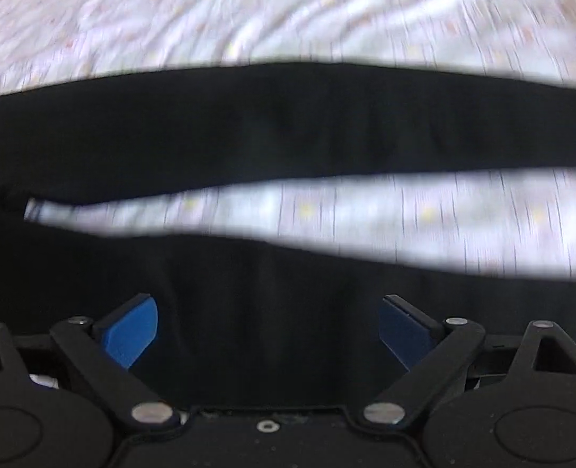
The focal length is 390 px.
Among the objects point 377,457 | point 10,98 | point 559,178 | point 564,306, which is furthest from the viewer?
point 10,98

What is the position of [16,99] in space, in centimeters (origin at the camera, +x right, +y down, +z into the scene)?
(-33.2, -16.0, 38.0)

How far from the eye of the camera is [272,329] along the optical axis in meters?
0.255

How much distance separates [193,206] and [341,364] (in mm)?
161

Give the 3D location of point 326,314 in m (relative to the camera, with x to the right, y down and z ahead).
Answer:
(0.025, 0.052, 0.253)

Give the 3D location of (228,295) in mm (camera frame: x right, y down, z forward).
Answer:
(-40, 42, 264)

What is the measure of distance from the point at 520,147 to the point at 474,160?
0.047 m

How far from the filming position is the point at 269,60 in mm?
349

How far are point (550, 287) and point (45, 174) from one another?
0.432m

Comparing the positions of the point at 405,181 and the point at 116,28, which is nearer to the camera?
the point at 405,181

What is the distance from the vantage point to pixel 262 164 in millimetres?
305

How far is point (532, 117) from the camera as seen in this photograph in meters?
0.289

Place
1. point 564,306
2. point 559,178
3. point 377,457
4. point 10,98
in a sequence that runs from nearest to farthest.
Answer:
point 377,457 → point 564,306 → point 559,178 → point 10,98

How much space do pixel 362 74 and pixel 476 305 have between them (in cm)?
21.7

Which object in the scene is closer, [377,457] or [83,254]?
[377,457]

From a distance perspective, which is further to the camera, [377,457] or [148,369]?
[148,369]

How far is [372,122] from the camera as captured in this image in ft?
1.008

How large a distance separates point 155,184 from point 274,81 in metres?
0.138

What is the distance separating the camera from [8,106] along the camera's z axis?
377mm

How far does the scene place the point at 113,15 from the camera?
0.416 meters

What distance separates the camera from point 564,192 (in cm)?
26.4

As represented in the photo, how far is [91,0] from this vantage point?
44.4 centimetres

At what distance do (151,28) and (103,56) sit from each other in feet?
0.212
